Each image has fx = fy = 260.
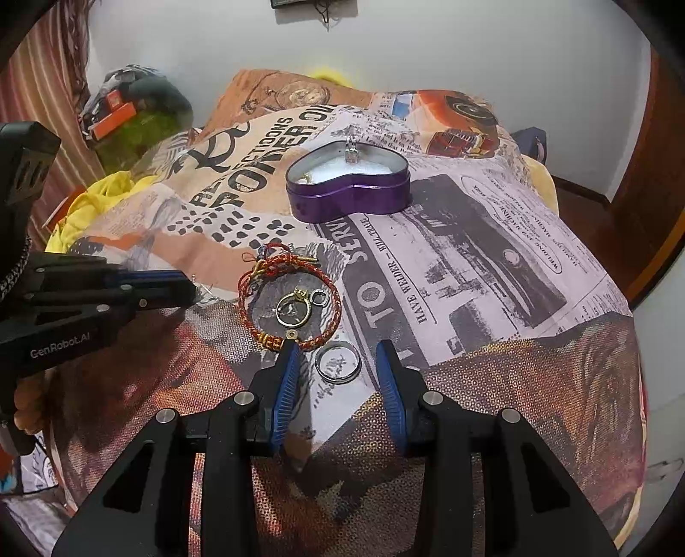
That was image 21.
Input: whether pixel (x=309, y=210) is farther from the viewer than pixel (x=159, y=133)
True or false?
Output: False.
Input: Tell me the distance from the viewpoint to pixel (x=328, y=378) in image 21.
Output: 11.7 centimeters.
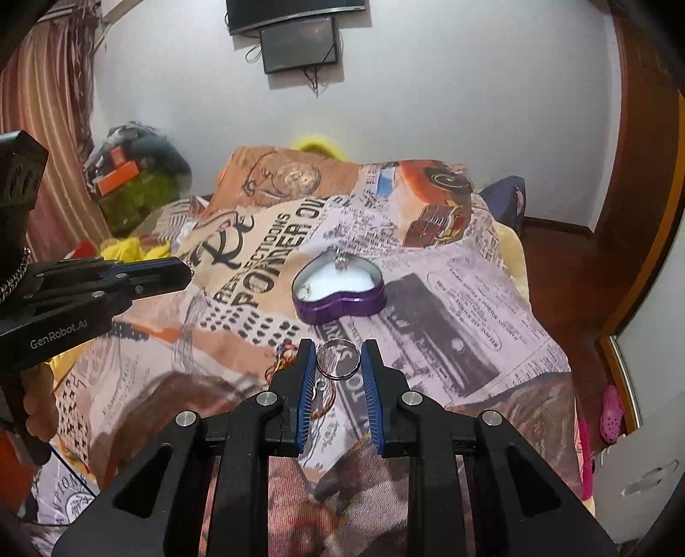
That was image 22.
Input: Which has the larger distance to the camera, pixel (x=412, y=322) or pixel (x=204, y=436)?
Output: Pixel (x=412, y=322).
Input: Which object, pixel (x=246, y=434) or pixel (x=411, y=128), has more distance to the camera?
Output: Pixel (x=411, y=128).
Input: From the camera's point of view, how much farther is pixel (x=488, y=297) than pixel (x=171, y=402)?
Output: 8.7 centimeters.
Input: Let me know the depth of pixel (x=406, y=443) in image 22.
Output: 6.5 centimeters.
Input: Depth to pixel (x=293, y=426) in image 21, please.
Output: 10.2 centimeters.
